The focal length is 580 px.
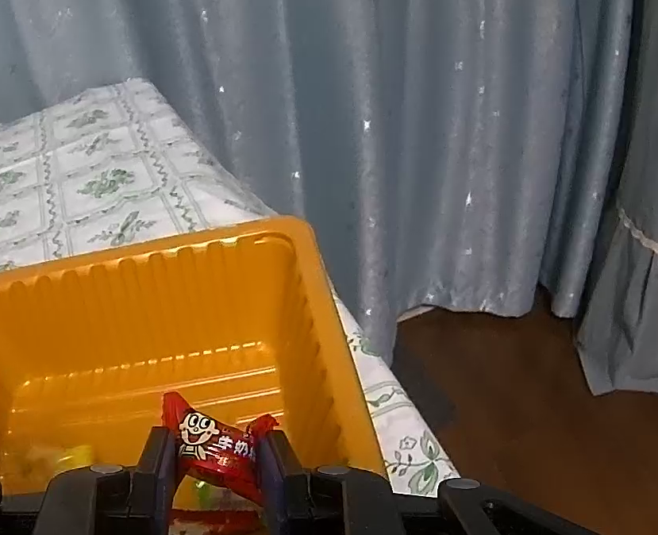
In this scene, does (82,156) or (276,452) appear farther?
(82,156)

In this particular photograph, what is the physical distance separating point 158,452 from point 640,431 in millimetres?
1316

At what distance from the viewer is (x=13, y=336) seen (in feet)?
0.993

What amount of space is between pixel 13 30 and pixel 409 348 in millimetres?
1061

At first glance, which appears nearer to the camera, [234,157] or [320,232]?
[234,157]

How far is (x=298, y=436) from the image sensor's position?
0.277m

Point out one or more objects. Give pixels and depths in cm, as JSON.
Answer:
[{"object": "orange plastic tray", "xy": [312, 308], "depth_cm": 26.3}, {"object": "wooden floor", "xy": [575, 427], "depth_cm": 118.3}]

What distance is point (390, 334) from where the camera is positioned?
4.168 feet

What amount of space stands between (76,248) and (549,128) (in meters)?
0.973

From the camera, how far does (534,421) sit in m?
1.199

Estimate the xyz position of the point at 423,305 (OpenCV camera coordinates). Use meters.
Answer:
(0.229, 0.090, 1.418)

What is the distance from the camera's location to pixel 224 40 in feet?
2.700

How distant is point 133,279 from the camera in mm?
307

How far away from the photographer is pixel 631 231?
1.076 metres

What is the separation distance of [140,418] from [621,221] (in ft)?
3.554

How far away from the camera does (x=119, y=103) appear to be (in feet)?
2.115

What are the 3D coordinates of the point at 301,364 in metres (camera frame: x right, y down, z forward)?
(-0.013, 0.045, 0.276)

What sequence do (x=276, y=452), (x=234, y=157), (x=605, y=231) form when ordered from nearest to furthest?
(x=276, y=452) < (x=234, y=157) < (x=605, y=231)
